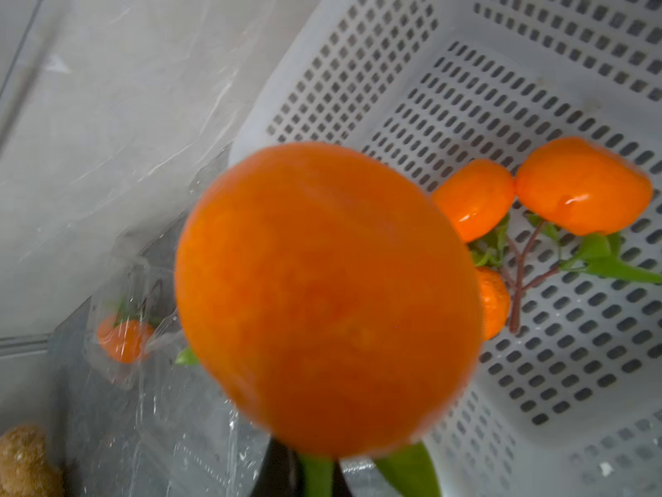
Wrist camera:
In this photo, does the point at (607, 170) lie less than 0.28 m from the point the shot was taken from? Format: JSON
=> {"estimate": true}
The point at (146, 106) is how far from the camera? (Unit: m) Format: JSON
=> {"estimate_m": 0.260}
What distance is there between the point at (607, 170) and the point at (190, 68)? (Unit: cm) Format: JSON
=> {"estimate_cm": 31.5}
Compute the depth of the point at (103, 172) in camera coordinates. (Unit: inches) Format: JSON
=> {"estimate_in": 11.9}
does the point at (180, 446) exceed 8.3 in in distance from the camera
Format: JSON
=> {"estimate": true}
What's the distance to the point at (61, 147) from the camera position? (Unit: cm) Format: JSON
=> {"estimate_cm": 25.7}
